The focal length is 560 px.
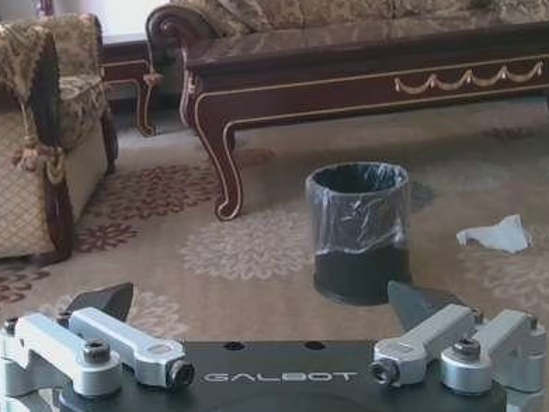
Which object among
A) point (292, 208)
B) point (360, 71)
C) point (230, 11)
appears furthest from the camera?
point (230, 11)

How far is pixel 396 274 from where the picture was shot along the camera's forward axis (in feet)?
4.103

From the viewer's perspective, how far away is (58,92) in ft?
5.032

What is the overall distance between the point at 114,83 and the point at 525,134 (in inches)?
76.83

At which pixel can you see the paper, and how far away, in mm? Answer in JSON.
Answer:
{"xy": [496, 234], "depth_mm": 1475}

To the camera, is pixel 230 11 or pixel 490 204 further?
pixel 230 11

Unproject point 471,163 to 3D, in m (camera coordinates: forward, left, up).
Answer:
(2.072, -0.715, 0.157)

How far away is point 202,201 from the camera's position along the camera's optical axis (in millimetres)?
1944

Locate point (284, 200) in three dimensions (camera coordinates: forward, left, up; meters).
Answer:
(1.897, -0.031, 0.021)

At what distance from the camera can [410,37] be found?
1600mm

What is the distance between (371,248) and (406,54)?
71.4 centimetres

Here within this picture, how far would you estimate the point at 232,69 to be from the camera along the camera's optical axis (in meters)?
1.583

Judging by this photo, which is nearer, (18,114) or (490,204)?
(18,114)

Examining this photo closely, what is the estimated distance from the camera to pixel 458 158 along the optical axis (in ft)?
7.066

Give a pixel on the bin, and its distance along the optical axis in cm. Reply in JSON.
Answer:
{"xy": [358, 234], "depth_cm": 119.3}

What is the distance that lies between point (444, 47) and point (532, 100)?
143.7 centimetres

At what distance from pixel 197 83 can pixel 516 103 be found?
1897mm

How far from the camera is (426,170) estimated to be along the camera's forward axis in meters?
2.047

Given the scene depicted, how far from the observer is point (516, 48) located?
1.675 metres
